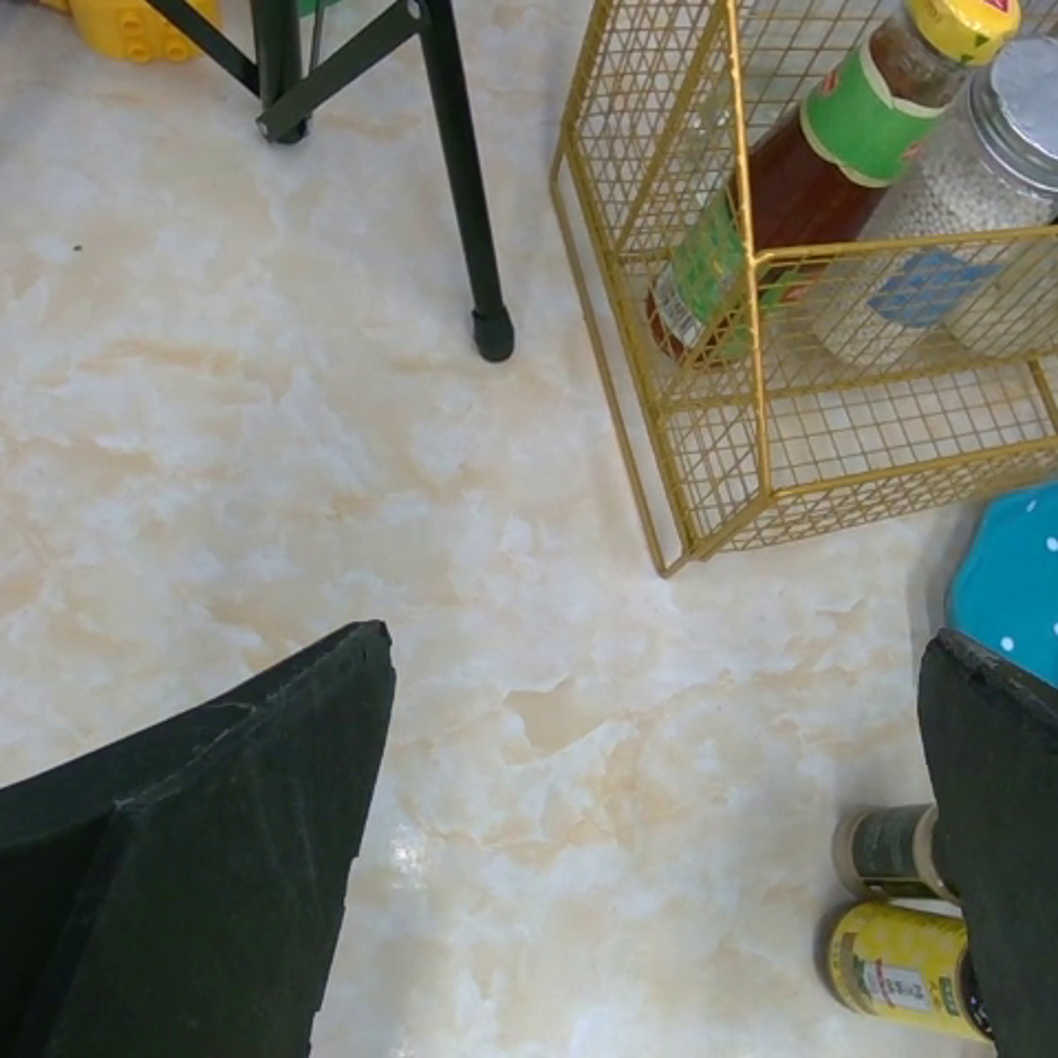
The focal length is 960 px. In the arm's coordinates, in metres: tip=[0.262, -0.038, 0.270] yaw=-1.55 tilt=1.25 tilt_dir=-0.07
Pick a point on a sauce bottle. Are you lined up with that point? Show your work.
Sauce bottle: pixel (834, 153)
Going straight down, the gripper lands at: (469, 802)
Error right in the picture ~ 0.084 m
Error up in the picture ~ 0.191 m
Picture right, in the arm's axes = (cos(yaw), sin(yaw)) = (cos(-1.55), sin(-1.55)) = (0.021, -1.000)
Picture up, in the arm's axes = (-sin(yaw), cos(yaw)) = (1.000, 0.021)
Move = error right * picture right + error up * picture up = 0.084 * (0.021, -1.000) + 0.191 * (1.000, 0.021) = (0.193, -0.080) m
New position = tip + move = (0.262, -0.038) + (0.193, -0.080) = (0.455, -0.118) m
Length of the move = sqrt(0.193**2 + (-0.080)**2) = 0.209 m
Lined up (within 0.02 m)? 0.209 >= 0.02, so no
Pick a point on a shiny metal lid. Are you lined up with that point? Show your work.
Shiny metal lid: pixel (1048, 111)
Going straight down, the gripper lands at: (469, 802)
Error right in the picture ~ 0.161 m
Error up in the picture ~ 0.218 m
Picture right, in the arm's axes = (cos(yaw), sin(yaw)) = (cos(-1.55), sin(-1.55)) = (0.021, -1.000)
Picture up, in the arm's axes = (-sin(yaw), cos(yaw)) = (1.000, 0.021)
Move = error right * picture right + error up * picture up = 0.161 * (0.021, -1.000) + 0.218 * (1.000, 0.021) = (0.221, -0.156) m
New position = tip + move = (0.262, -0.038) + (0.221, -0.156) = (0.483, -0.194) m
Length of the move = sqrt(0.221**2 + (-0.156)**2) = 0.271 m
Lined up (within 0.02 m)? 0.271 >= 0.02, so no
